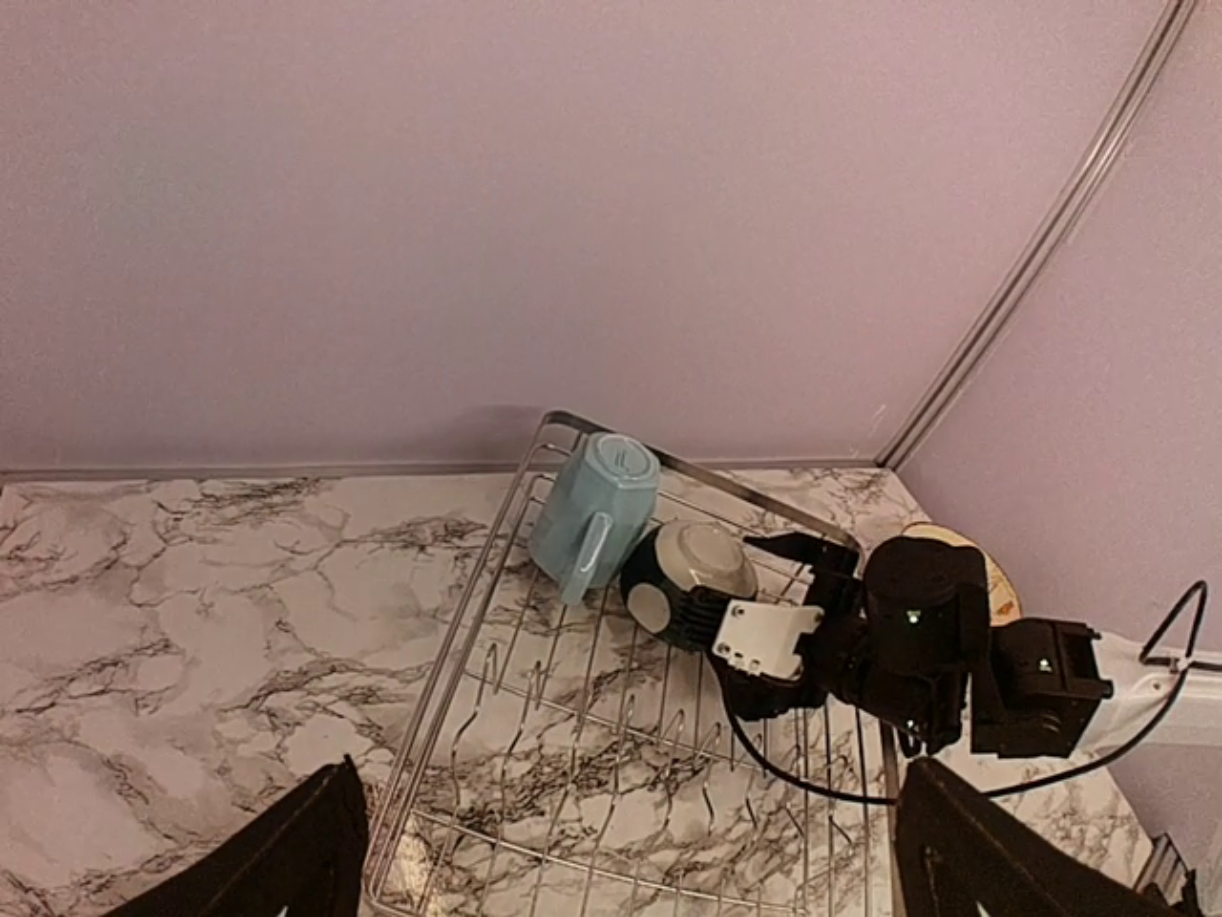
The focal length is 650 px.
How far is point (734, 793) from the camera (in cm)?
44.8
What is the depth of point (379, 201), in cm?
40.8
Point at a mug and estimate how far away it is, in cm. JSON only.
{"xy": [596, 514], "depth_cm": 45.5}
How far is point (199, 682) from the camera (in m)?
0.350
